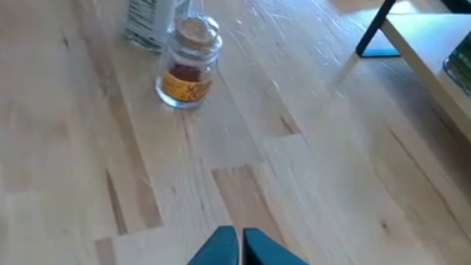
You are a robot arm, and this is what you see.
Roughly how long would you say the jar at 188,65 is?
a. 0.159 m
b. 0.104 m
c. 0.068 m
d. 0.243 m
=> c. 0.068 m
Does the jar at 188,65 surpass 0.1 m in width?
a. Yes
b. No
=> b. No
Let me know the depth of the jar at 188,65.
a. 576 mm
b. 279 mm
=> b. 279 mm
